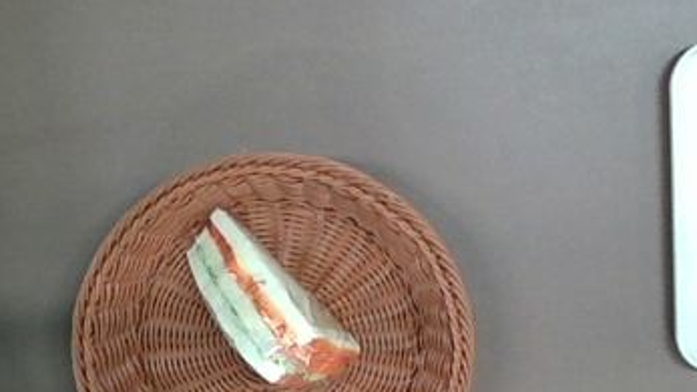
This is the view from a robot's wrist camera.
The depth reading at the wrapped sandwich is 506 mm.
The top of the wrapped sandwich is 130 mm above the work surface.
